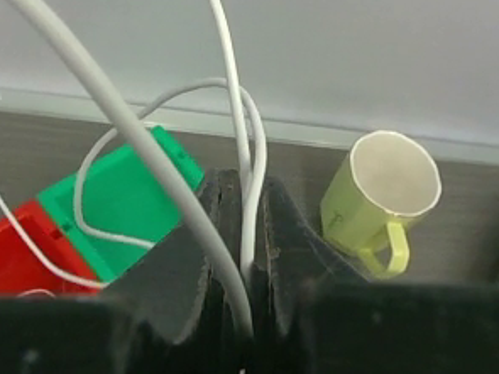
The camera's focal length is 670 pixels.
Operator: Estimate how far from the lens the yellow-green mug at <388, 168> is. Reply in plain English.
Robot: The yellow-green mug at <388, 168> has a depth from the camera of 0.592 m.
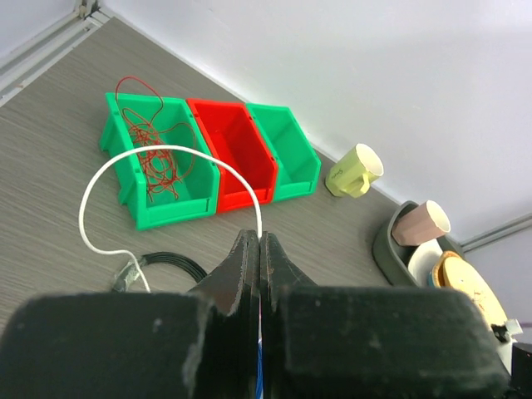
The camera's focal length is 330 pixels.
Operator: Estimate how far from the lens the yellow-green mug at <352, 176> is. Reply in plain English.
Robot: The yellow-green mug at <352, 176> has a depth from the camera of 0.679 m.
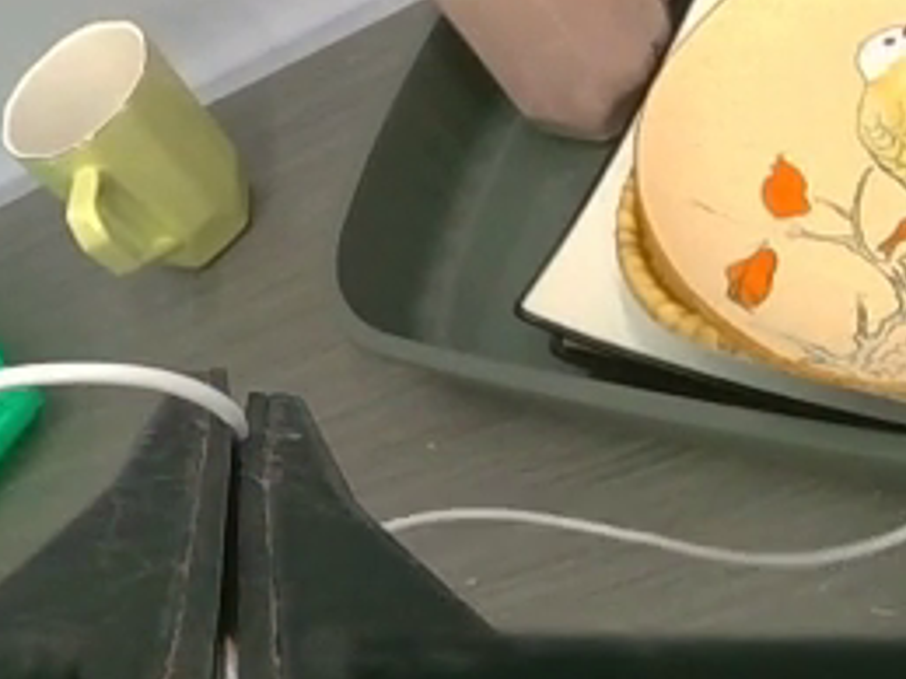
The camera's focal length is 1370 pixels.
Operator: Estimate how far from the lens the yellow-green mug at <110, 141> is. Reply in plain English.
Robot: The yellow-green mug at <110, 141> has a depth from the camera of 0.604 m.
